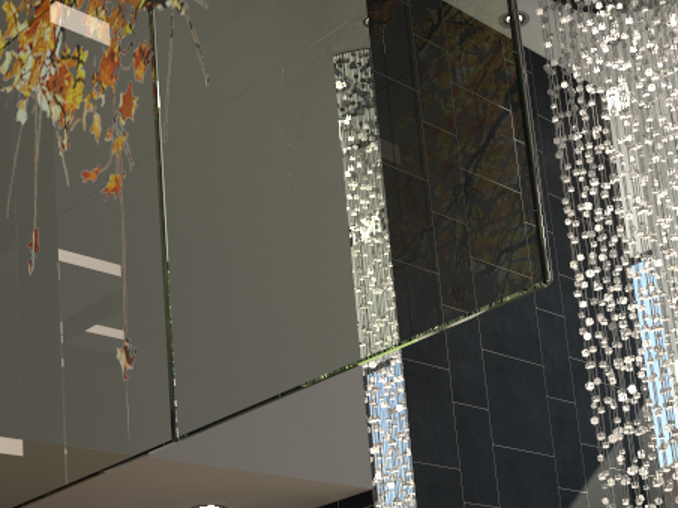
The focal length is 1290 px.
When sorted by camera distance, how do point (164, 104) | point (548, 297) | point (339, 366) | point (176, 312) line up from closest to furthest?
1. point (339, 366)
2. point (176, 312)
3. point (164, 104)
4. point (548, 297)

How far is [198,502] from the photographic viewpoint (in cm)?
621

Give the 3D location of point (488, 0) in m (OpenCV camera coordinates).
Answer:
(0.12, -0.19, 1.05)

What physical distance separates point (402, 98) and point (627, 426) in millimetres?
5404

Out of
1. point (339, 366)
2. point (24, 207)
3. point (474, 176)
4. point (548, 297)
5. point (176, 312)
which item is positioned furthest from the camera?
point (548, 297)

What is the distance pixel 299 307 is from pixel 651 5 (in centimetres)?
719

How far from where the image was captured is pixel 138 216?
4.44 feet

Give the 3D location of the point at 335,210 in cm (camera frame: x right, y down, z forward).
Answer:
(0, -3, 113)

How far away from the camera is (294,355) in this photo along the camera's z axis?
1.13 meters

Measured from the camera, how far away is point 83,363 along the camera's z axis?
1.37 meters

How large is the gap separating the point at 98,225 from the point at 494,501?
224 inches

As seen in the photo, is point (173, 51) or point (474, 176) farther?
point (173, 51)

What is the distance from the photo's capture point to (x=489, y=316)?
7376mm

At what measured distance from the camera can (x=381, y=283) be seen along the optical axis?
1064 mm

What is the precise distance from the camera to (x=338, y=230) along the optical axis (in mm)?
1119

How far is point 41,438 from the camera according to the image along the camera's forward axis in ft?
4.61

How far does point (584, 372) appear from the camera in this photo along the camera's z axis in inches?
309

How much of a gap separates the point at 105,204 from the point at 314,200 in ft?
1.10

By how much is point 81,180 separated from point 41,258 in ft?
0.34

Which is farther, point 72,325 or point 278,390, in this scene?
point 72,325

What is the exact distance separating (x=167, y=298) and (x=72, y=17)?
1.33 ft

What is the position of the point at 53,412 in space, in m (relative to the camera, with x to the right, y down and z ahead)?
(-0.30, 0.17, 1.40)

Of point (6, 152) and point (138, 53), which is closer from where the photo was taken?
point (138, 53)
